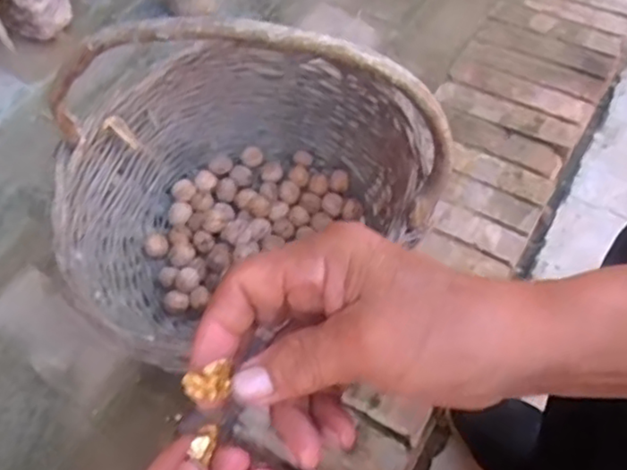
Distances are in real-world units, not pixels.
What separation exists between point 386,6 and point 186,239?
0.595 meters

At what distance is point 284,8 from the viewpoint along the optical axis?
119.2cm

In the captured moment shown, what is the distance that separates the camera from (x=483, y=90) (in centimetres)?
106.3

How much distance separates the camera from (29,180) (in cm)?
100.2

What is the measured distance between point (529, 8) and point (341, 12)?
334mm

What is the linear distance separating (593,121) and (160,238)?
2.280 feet

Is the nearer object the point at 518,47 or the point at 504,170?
the point at 504,170

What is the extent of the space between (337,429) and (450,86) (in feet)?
2.835

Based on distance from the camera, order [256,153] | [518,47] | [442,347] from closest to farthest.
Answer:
[442,347]
[256,153]
[518,47]

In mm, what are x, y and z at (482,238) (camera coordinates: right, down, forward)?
(234, 4, 918)

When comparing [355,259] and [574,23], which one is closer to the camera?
[355,259]

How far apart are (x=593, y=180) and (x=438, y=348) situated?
0.850 metres

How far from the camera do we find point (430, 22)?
1159 millimetres

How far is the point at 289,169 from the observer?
92.7 centimetres

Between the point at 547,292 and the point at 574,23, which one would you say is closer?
the point at 547,292

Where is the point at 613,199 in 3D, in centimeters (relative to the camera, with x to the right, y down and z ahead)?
(44.8, -5.3, 99.2)

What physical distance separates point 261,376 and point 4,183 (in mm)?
870

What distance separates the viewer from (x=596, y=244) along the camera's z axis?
960 millimetres

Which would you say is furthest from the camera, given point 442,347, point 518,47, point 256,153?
point 518,47

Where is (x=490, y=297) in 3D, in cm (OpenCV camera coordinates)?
(7.2, 2.6, 26.9)

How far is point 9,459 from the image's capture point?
0.776 metres

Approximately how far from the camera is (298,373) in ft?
0.887

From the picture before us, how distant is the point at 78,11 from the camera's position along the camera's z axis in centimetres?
122.6
